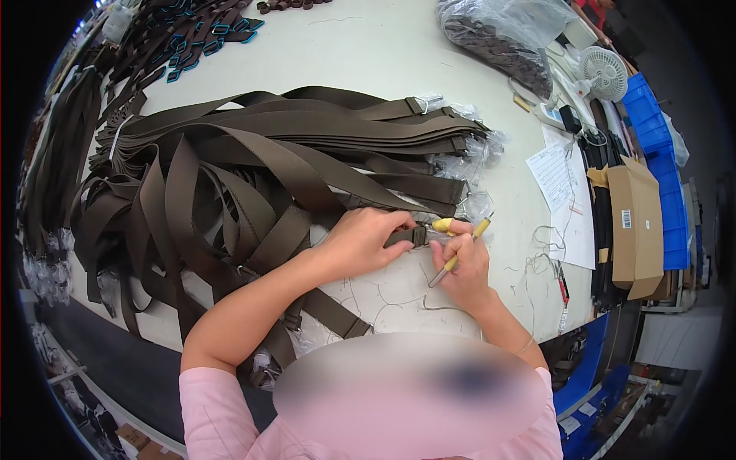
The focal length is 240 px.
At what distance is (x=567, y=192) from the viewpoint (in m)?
0.453

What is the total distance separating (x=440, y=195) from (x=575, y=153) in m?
0.550

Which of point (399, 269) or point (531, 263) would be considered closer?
point (399, 269)

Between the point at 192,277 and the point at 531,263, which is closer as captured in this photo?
the point at 192,277

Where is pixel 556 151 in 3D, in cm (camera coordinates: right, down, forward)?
(49.2, -21.4, 47.1)

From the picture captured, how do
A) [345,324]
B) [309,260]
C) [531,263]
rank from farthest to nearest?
[531,263] → [345,324] → [309,260]

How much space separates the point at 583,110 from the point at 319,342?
3.523ft

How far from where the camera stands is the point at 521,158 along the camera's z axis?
0.438 metres

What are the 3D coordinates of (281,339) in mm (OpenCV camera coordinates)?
(-130, 150, 280)

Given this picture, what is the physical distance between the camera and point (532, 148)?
45.2 cm

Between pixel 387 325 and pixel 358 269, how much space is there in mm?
116

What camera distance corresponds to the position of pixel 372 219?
28.2 cm

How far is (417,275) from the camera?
352 mm

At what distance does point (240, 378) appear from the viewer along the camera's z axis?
26.0cm

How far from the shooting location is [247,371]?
10.20 inches

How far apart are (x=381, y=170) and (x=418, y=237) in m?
0.119

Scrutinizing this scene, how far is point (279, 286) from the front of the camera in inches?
9.86

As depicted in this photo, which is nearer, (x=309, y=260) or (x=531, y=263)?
(x=309, y=260)

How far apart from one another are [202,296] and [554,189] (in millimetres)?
754

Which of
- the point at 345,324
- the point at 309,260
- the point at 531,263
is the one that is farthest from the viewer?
the point at 531,263

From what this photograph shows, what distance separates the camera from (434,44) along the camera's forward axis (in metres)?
0.446

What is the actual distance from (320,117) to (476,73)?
1.402ft

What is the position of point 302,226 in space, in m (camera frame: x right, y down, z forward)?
(-0.092, -0.005, 0.288)
